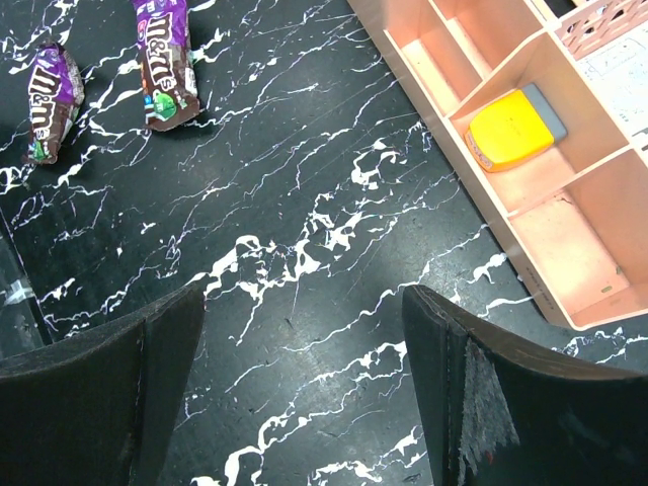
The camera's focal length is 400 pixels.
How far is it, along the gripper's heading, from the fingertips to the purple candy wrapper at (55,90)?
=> 273 millimeters.
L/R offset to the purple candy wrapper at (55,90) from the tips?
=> Left by 242 millimeters.
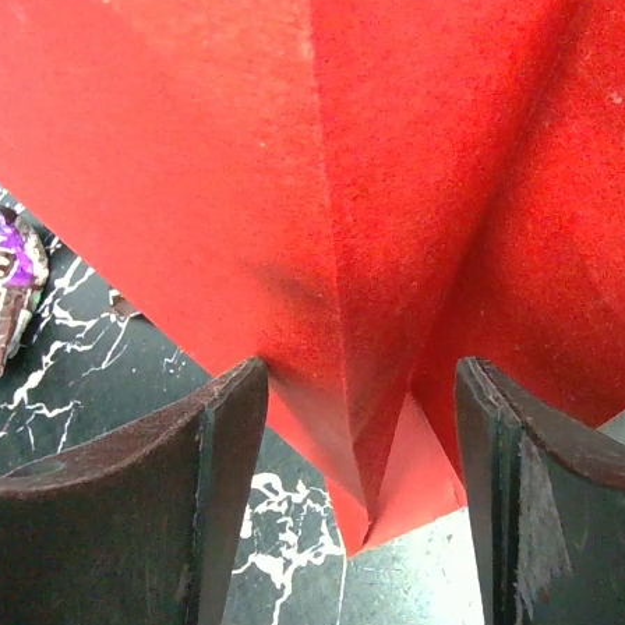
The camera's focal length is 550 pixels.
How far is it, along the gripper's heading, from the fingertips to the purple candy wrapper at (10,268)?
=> 176 millimeters.
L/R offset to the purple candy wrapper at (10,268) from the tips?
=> Left by 248 millimeters.
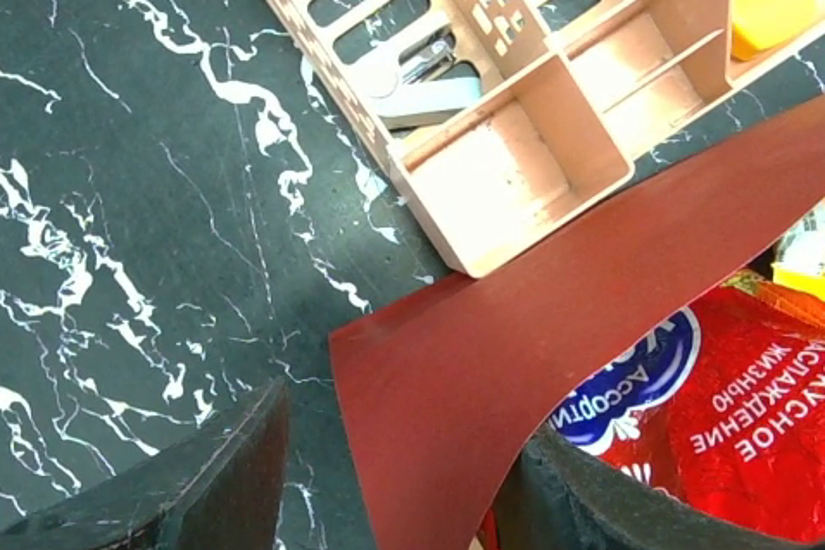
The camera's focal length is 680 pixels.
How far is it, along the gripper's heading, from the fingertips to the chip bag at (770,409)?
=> 54 millimeters.
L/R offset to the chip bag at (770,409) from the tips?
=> Right by 143 millimeters.
